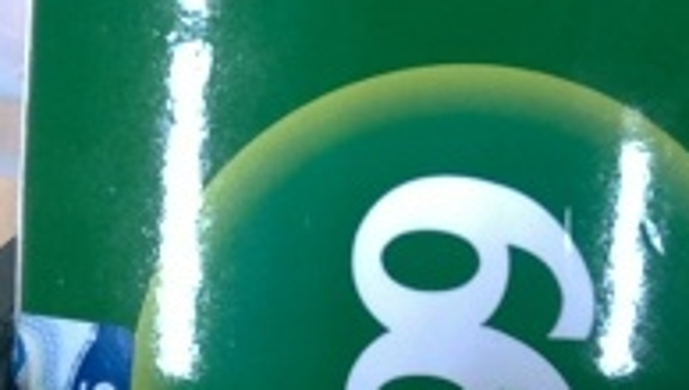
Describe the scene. A close-up of a glossy green surface, probably packaging, fills nearly the whole view. It shows part of a large circle with a yellow-green rim and white characters turned sideways, with a small blue and white patch at the lower left. Bright reflections run down both sides, and a thin strip of blurry background shows at the left edge.
In this picture, how far from the camera is the carton at (474, 221)? Give it in cm. 6.9 cm
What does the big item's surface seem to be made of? It looks like glossy printed cardboard or a similar shiny packaging material.
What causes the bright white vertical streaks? Light glaring off the shiny surface
